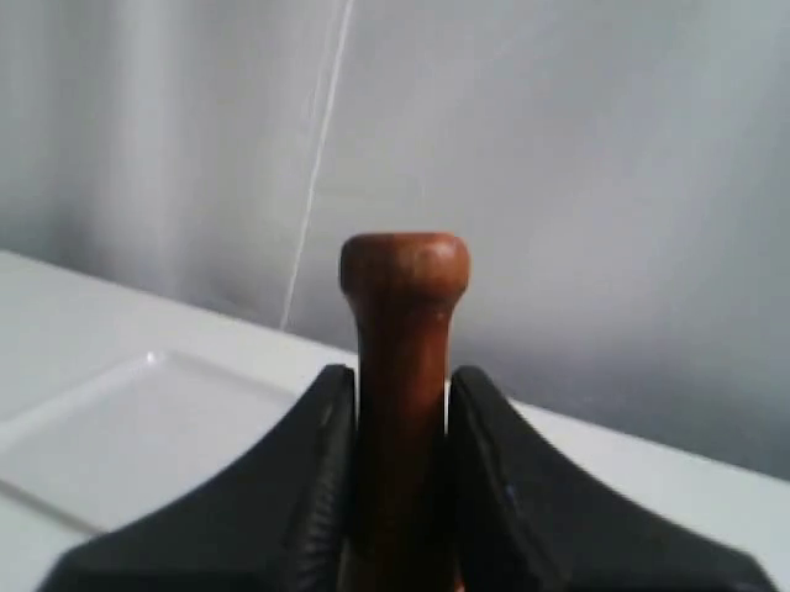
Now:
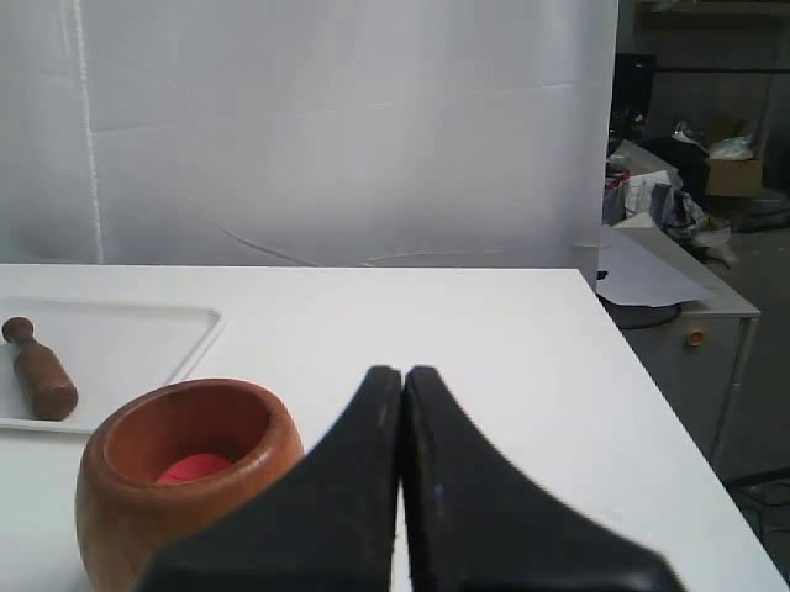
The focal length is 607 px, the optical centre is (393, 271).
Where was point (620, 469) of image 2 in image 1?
out of view
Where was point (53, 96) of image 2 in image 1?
[288, 149]
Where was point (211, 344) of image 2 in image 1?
hidden
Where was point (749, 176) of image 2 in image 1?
out of view
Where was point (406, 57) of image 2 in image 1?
[704, 183]
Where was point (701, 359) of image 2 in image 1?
out of view
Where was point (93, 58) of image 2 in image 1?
[338, 118]
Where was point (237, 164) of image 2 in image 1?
hidden
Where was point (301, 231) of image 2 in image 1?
[506, 352]
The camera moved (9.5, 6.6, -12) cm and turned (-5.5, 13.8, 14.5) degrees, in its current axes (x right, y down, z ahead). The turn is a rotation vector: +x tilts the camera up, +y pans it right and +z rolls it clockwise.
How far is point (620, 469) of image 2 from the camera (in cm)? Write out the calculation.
In image 1: out of view, so can't triangulate
Depth by eye ≈ 42.2 cm
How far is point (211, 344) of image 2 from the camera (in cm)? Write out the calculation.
In image 1: hidden, so can't triangulate
Depth by eye ≈ 57.0 cm
